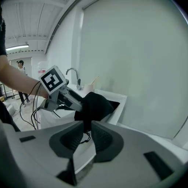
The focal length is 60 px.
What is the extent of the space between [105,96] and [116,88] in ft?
0.57

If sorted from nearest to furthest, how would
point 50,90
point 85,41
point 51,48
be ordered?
point 50,90, point 85,41, point 51,48

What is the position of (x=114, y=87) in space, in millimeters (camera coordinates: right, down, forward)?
(222, -64, 581)

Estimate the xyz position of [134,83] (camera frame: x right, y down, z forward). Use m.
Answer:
(0.377, -0.093, 0.456)

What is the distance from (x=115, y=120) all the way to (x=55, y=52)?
213.8 centimetres

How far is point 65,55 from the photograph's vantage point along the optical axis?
0.81 m

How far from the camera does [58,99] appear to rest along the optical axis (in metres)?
0.16

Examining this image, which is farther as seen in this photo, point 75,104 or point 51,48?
point 51,48

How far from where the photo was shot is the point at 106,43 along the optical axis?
0.50m

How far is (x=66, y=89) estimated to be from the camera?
186 millimetres

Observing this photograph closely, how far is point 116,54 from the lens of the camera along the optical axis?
1.582ft

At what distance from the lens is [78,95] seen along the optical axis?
25.5 centimetres

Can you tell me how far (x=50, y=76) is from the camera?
12.4 centimetres

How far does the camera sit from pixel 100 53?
0.58m

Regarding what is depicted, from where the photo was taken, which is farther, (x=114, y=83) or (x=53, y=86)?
(x=114, y=83)

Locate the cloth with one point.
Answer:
(91,105)

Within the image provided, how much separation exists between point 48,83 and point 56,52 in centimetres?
182.2

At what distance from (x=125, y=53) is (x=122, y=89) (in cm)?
35.7
